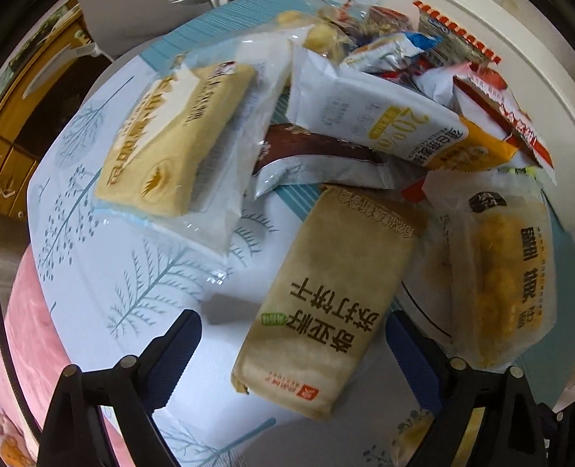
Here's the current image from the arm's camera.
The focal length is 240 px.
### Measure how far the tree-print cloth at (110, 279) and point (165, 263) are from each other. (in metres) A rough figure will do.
Around 0.05 m, point to point.

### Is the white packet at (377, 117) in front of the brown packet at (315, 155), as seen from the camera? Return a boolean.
True

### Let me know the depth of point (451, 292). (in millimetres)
About 113 mm from the camera.

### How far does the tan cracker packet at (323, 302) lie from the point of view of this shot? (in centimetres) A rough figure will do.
Close to 10 cm.

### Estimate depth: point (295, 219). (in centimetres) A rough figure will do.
The depth is 13 cm.

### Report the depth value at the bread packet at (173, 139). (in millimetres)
About 101 mm from the camera.

